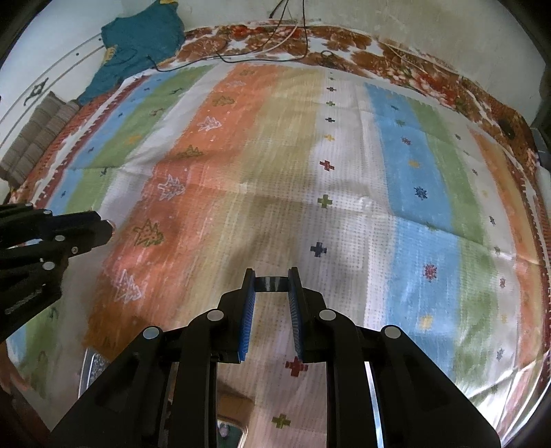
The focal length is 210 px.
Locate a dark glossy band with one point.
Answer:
[272,284]

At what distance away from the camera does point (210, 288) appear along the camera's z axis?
191 mm

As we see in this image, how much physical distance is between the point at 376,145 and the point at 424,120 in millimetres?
209

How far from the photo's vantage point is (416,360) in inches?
1.88

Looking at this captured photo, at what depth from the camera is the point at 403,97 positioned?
0.379 meters

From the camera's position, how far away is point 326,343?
0.220 feet

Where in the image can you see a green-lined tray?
(234, 433)

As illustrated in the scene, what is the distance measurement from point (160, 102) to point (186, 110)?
0.104 metres

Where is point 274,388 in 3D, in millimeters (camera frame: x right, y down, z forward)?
(0, 144, 146)

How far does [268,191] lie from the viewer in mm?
238

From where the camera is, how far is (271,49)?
466 millimetres

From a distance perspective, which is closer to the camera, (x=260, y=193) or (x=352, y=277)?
(x=352, y=277)

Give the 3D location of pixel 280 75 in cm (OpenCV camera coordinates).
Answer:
(1.3, -32.4, 37.9)

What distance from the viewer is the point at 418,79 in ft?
1.398

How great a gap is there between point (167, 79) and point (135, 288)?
531 millimetres

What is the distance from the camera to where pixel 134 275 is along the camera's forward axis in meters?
0.189

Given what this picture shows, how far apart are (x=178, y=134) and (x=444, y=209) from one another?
16.48 inches

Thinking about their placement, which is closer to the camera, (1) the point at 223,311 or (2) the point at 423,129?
(1) the point at 223,311

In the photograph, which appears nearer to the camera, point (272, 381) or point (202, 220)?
point (272, 381)
